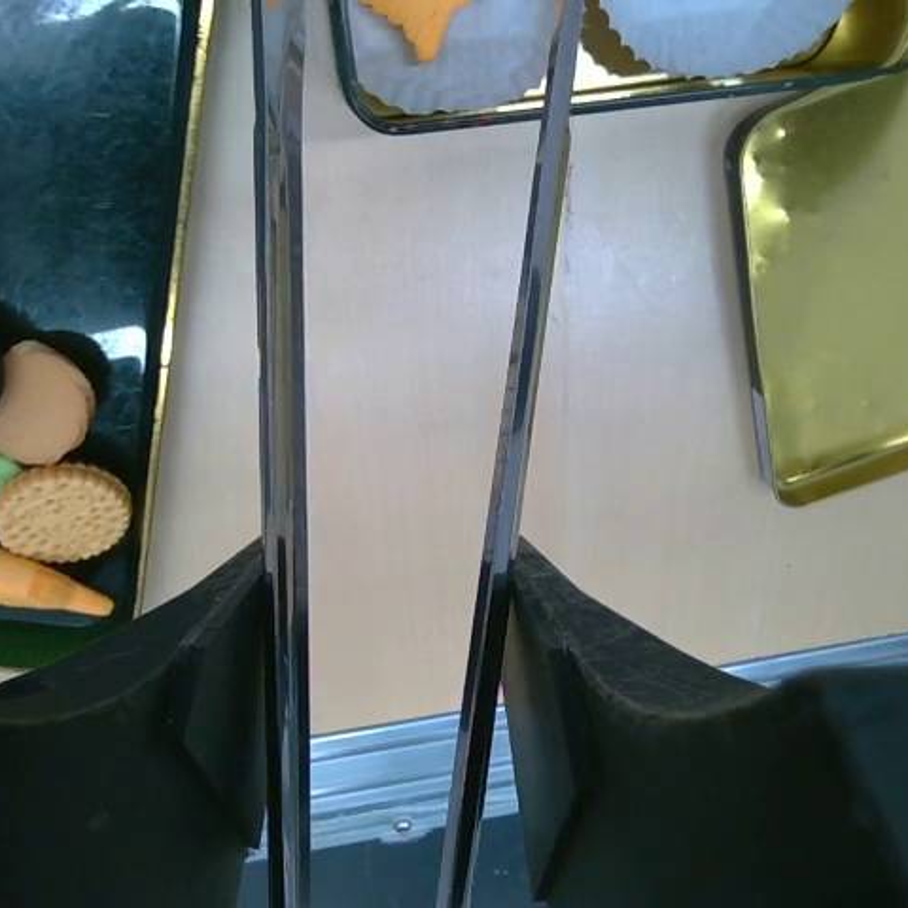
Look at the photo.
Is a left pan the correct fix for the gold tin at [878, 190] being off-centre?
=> no
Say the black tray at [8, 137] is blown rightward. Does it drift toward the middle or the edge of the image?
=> the middle
